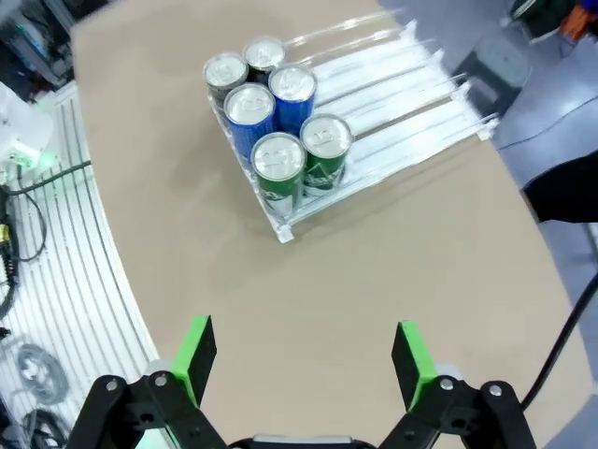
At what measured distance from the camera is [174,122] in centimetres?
48.6

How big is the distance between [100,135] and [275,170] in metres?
0.371

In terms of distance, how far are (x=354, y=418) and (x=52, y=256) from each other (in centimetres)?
64.6

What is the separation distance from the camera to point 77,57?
52.9 centimetres

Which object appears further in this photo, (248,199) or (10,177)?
(10,177)

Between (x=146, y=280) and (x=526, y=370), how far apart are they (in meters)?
0.584

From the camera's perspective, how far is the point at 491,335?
0.415 m

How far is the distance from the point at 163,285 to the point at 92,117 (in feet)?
1.097

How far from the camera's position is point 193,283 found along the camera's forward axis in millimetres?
434

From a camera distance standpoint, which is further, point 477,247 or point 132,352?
point 132,352

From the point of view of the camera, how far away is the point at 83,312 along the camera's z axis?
55.2 cm

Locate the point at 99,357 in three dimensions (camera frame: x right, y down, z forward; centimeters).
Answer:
(-37.8, 23.7, 53.4)

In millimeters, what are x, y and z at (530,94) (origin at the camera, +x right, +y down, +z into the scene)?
(1371, -821, 1524)

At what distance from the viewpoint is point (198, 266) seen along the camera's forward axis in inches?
17.29

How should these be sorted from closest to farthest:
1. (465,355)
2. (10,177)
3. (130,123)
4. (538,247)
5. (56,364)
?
(465,355) < (538,247) < (130,123) < (56,364) < (10,177)

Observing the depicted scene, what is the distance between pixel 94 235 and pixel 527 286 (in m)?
0.773

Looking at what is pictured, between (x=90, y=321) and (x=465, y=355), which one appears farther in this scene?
(x=90, y=321)

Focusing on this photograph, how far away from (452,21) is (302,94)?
1954 mm

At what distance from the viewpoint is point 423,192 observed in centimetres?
45.6

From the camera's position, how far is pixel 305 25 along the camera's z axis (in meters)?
0.525

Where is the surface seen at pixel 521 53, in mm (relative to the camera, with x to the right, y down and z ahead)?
(1431, -1146, 1584)

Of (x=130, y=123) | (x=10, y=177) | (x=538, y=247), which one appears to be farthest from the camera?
(x=10, y=177)

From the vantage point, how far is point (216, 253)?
443 millimetres
